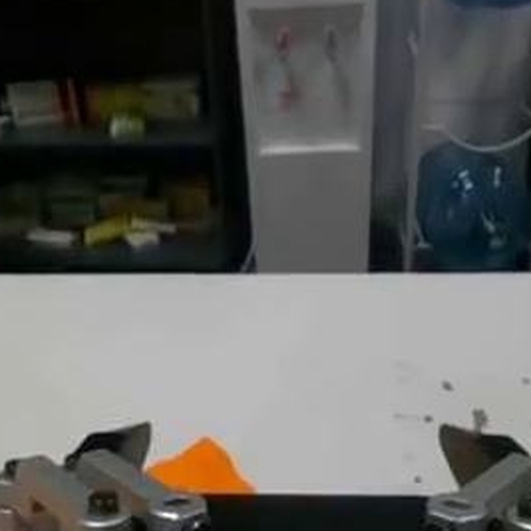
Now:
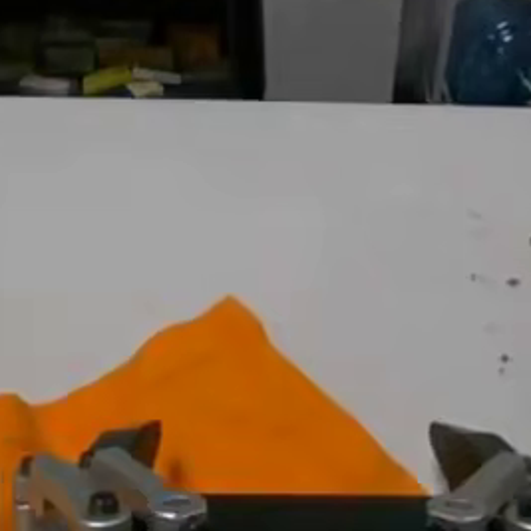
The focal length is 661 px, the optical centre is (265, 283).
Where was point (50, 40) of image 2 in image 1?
[55, 196]
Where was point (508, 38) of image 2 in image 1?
[469, 186]
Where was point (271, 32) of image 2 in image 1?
[255, 187]
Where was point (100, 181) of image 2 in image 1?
[102, 344]
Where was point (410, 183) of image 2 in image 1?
[350, 339]
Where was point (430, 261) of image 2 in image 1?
[363, 403]
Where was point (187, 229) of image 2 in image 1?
[172, 383]
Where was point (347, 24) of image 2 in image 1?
[323, 178]
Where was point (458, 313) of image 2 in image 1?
[383, 445]
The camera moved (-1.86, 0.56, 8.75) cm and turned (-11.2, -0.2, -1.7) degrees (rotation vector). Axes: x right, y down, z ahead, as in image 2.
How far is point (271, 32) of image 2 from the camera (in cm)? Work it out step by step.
Match in image 1: (255, 187)
Lens distortion: small
Without the rotation = (255, 187) rotated by (11.2, 0.2, 1.7) degrees = (262, 49)
Shift in y = 49 - 32 = 17 px
Pixels from centre = 49 - 283 = -234 px
Depth = (focal length · move down - pixels from centre · move ahead) / shift = (661 · 0.56 - (-234) · 8.75) / 17 = (370.16 - (-2047.5)) / 17 = 2417.66 / 17 = 142.2 cm
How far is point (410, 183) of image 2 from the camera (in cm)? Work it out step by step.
Match in image 1: (350, 339)
Lens distortion: small
Without the rotation = (350, 339) rotated by (11.2, 0.2, 1.7) degrees = (353, 212)
Shift in x = 353 - 410 = -57 px
Pixels from centre = 353 - 265 = 88 px
Depth = (focal length · move right - pixels from centre · move ahead) / shift = (661 · (-1.86) - 88 · 8.75) / (-57) = (-1229.46 - 770) / (-57) = -1999.46 / (-57) = 35.1 cm
